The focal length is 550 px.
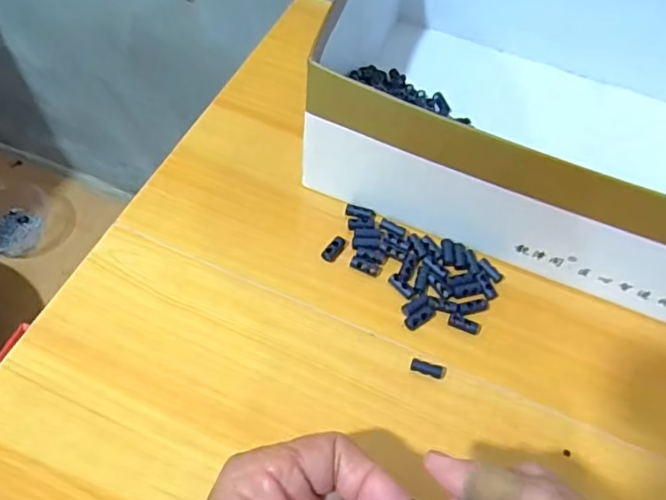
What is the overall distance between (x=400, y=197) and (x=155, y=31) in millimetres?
443

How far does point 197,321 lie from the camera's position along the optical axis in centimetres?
33.4

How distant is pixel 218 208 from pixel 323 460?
0.655 feet

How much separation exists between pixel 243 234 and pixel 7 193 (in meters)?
0.764

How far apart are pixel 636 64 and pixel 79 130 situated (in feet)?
2.576

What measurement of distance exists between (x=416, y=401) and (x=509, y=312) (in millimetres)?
90

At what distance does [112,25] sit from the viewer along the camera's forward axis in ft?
2.182

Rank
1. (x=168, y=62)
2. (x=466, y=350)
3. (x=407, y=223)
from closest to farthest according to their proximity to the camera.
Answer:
(x=466, y=350), (x=407, y=223), (x=168, y=62)

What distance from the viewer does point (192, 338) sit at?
32.7 centimetres

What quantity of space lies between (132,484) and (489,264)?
253 mm

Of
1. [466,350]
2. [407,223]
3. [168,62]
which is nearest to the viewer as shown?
[466,350]

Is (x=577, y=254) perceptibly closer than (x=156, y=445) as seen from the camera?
No

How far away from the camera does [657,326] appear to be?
368 mm

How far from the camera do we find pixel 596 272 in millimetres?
347

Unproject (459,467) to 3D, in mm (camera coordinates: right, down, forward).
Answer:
(51, 86, 219)

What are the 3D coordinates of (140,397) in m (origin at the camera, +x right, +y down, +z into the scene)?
(-0.107, 0.083, 0.306)

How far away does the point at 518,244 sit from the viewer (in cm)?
35.3

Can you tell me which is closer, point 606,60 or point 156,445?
point 156,445

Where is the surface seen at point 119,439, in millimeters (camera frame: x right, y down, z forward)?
(-115, 102, 294)

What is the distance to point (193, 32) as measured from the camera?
0.619m

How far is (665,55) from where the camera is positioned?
1.457ft

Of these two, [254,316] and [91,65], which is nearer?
[254,316]

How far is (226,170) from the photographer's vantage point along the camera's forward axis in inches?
15.68
